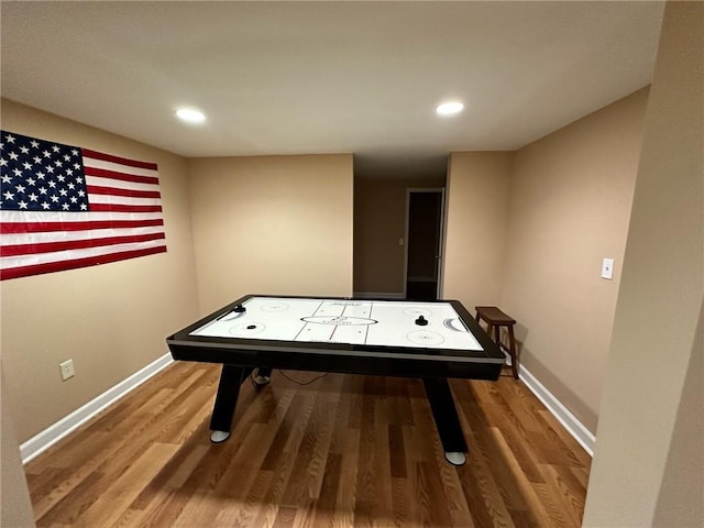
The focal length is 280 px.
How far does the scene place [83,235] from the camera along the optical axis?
205cm

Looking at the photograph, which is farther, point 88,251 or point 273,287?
point 273,287

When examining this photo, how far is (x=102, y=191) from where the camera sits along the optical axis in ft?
7.16

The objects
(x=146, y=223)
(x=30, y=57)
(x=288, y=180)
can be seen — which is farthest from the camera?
(x=288, y=180)

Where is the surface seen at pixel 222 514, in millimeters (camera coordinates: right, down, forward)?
(-647, 1253, 1395)

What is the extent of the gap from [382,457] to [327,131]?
235cm

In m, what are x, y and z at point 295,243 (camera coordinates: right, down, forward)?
(-0.65, -0.23, 3.20)

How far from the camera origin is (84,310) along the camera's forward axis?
207 centimetres

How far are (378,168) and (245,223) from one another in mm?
1921

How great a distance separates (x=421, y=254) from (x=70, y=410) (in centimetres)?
606

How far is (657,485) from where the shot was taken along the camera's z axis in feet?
2.34

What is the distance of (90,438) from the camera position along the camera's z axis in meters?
1.89

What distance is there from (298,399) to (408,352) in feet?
4.28

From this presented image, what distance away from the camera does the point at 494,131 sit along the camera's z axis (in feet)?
7.31

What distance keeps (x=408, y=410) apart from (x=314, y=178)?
2.43 meters

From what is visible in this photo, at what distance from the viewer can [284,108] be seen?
1771 mm

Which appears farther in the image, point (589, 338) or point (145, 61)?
point (589, 338)

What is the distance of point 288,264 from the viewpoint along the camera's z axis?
3246mm

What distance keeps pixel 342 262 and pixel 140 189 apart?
2.03 metres

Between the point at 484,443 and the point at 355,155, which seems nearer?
the point at 484,443

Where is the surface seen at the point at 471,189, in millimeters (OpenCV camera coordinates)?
(1248, -777, 2914)

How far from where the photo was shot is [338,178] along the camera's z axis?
3.04 m

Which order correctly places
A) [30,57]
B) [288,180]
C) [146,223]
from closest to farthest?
[30,57]
[146,223]
[288,180]
